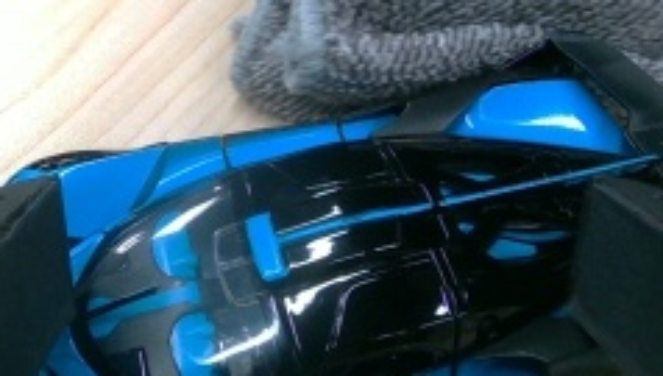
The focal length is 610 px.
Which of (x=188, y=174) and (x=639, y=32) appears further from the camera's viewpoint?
(x=639, y=32)

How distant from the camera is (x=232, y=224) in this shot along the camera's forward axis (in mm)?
100

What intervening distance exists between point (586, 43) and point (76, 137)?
0.384ft

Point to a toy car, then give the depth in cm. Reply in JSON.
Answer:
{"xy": [299, 307], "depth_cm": 9.2}

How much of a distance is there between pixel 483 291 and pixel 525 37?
6.1cm

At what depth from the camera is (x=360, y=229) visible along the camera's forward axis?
0.323 feet

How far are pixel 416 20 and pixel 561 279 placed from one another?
6.1cm

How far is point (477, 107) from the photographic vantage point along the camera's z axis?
12.6 centimetres

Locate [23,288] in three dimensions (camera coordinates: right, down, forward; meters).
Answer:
(-0.039, 0.013, 0.072)

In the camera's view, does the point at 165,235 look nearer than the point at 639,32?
Yes

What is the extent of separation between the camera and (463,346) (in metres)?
0.098

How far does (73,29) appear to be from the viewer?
0.163 meters

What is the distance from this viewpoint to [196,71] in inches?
6.29

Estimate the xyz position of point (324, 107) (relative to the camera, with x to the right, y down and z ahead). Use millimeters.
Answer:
(-2, -19, 142)

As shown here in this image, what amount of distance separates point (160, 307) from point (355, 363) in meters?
0.032

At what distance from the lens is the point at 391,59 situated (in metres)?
0.128

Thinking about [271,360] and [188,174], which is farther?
[188,174]

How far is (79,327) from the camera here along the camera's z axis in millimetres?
94
